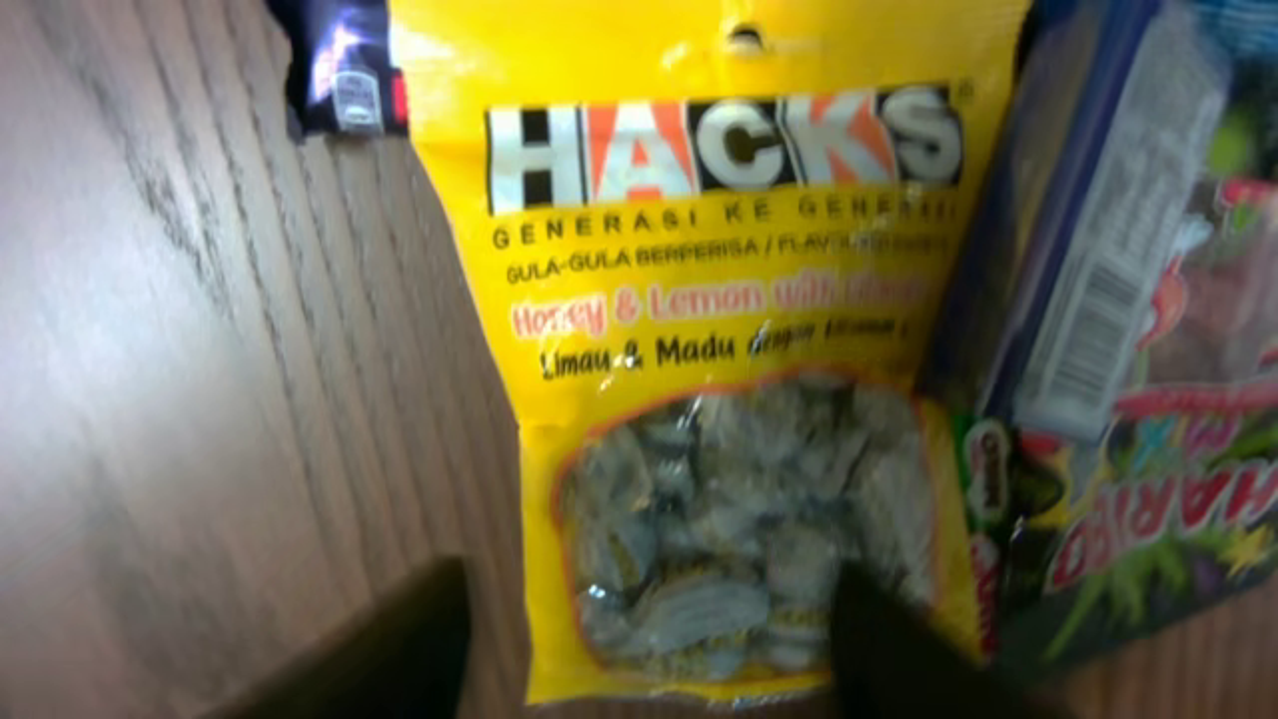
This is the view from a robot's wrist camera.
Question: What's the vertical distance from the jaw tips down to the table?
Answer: The drop is 2.4 in.

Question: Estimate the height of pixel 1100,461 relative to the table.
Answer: It's 0.7 in up.

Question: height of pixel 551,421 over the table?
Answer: It's 1.4 in up.

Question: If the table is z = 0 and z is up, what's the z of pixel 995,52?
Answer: It's 1.3 in up.

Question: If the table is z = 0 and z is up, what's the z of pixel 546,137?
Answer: It's 0.9 in up.

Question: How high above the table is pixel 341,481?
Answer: Its height is 0.0 in.

